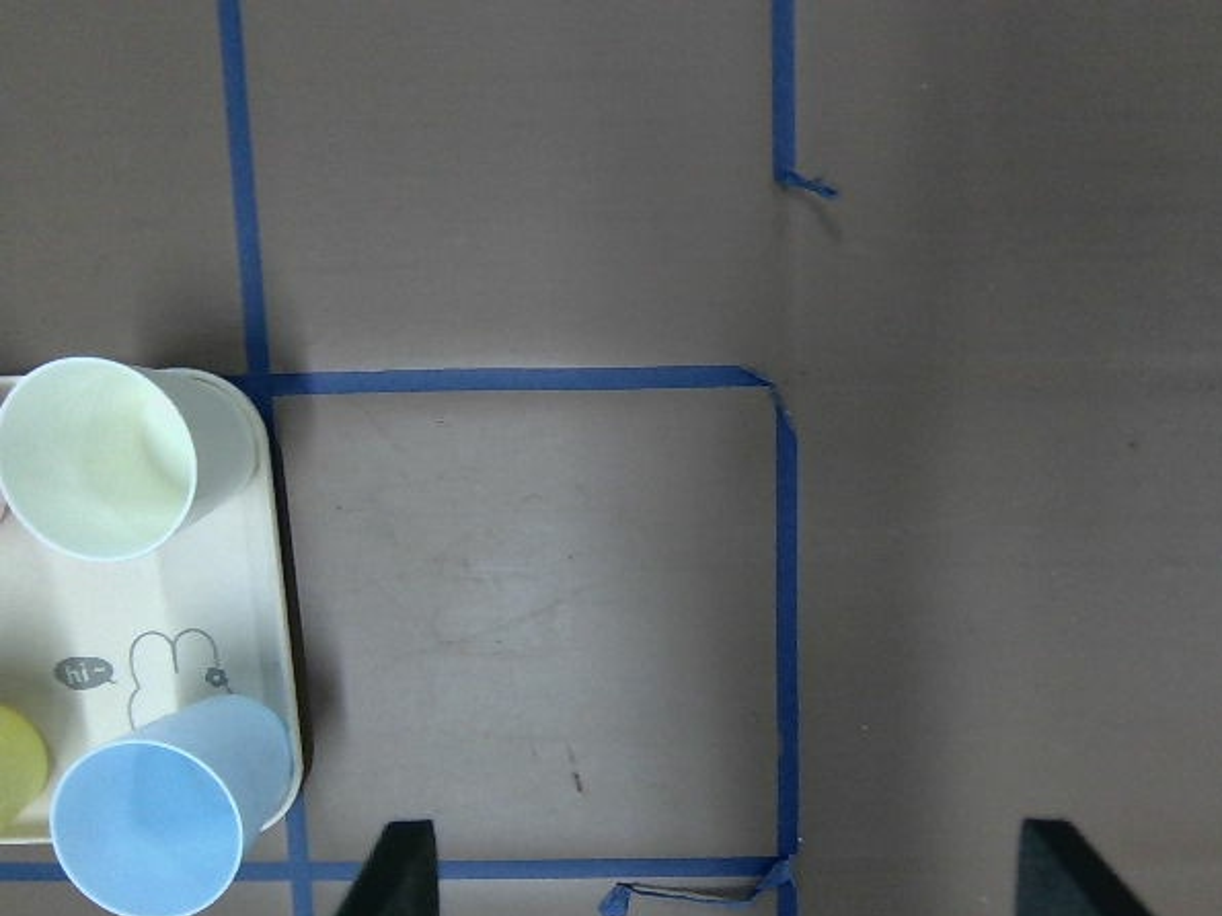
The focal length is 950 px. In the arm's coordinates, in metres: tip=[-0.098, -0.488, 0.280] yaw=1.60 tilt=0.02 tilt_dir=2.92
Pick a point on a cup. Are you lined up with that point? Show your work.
Cup: pixel (157, 812)
Spot straight below the gripper: (691, 560)
Gap right in the picture: about -0.245 m
Gap up in the picture: about -0.107 m
Picture right, in the arm's axes = (cos(yaw), sin(yaw)) = (cos(1.60), sin(1.60)) = (-0.029, 1.000)
Picture up, in the arm's axes = (-sin(yaw), cos(yaw)) = (-1.000, -0.029)
Move = gap right * picture right + gap up * picture up = -0.245 * (-0.029, 1.000) + (-0.107) * (-1.000, -0.029) = (0.114, -0.242) m
Target = tip + move = (-0.098, -0.488) + (0.114, -0.242) = (0.016, -0.730) m
Distance to move = sqrt(0.114^2 + (-0.242)^2) = 0.268 m
Lined up (within 0.02 m)? 0.268 >= 0.02, so no
